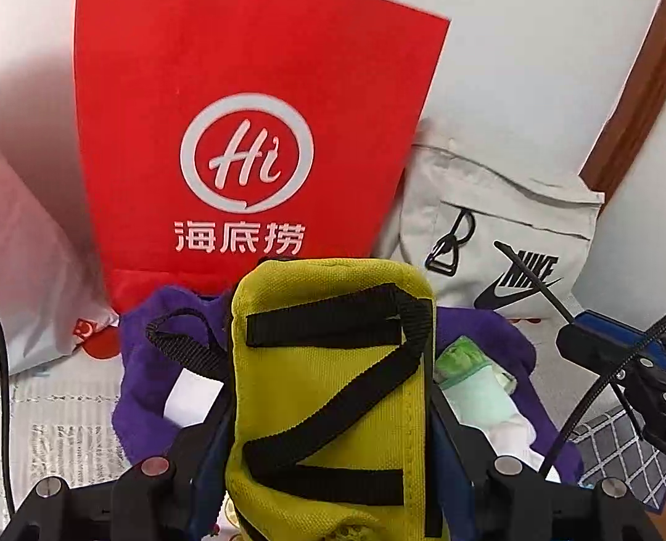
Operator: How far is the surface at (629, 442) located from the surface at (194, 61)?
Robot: About 544 mm
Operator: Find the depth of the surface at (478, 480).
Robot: About 69 mm
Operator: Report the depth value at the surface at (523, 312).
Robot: About 418 mm
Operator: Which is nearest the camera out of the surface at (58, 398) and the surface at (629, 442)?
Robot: The surface at (58, 398)
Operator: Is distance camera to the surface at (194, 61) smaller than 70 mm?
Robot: No
